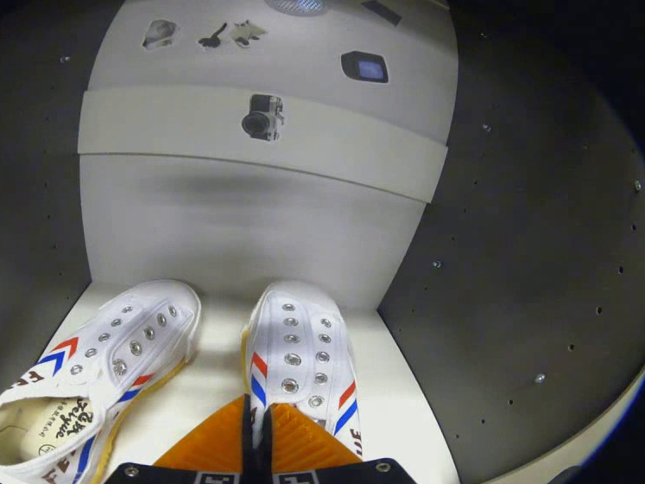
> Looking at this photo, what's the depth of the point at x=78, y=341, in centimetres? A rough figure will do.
~12 cm
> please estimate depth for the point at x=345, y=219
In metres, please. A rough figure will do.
~0.26 m
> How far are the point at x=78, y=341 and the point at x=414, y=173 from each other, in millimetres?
~314 mm
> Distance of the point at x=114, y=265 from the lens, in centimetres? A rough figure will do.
~22 cm
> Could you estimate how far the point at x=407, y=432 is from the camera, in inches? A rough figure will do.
~7 in
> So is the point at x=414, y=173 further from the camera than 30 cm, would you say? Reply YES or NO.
NO
